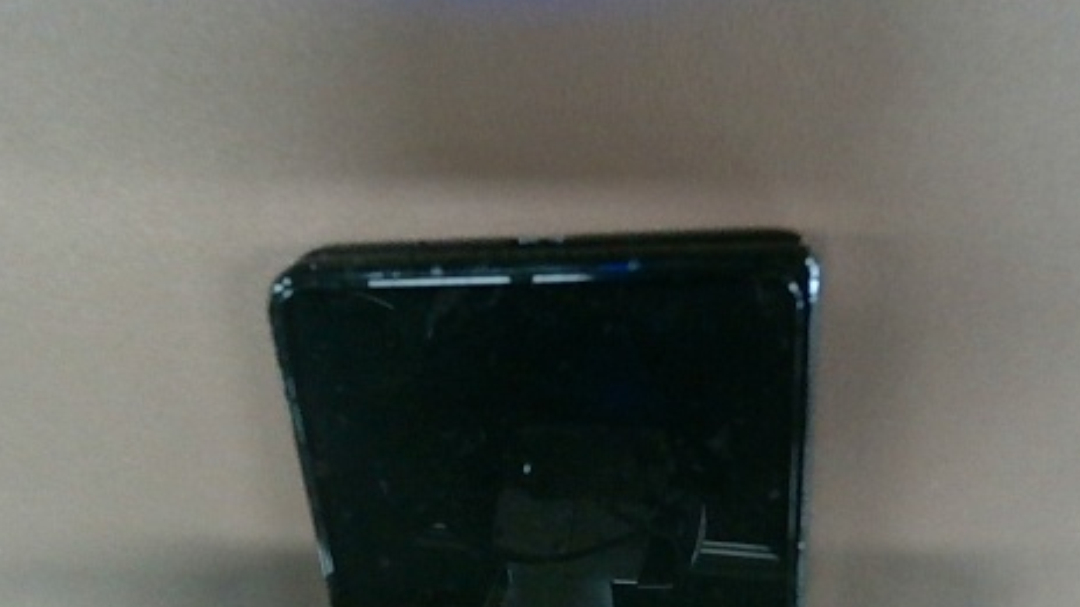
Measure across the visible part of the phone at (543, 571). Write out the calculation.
True size: about 7.0 cm
Opposite edges: (326, 577), (799, 565)
Size in pixels = sqrt((799 - 326)^2 + (577 - 565)^2) = 473 px
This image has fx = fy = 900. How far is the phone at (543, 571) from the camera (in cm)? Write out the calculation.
Distance from the camera = focal length * true size / size in pixels = 900 * 7.0 / 473 = 13.3 cm
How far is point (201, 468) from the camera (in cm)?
13.6
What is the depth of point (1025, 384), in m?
0.130
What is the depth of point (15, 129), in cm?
11.5
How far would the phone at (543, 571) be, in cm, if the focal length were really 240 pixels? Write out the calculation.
Distance from the camera = focal length * true size / size in pixels = 240 * 7.0 / 473 = 3.6 cm
